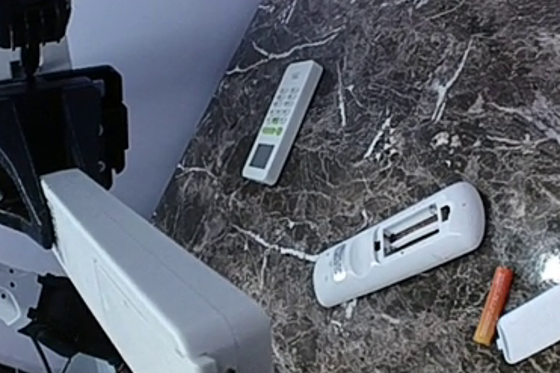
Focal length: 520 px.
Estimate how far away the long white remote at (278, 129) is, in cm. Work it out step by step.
Actual span ≈ 13.7 cm
Opposite edges: (257, 181), (308, 61)
Span in pixels = √((308 − 257)² + (181 − 61)²) = 130 px
Depth = focal length × actual span / span in pixels = 520 × 13.7 / 130 = 54.8 cm
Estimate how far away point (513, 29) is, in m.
0.31
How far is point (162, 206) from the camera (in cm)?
78.3
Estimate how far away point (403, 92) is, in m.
0.40
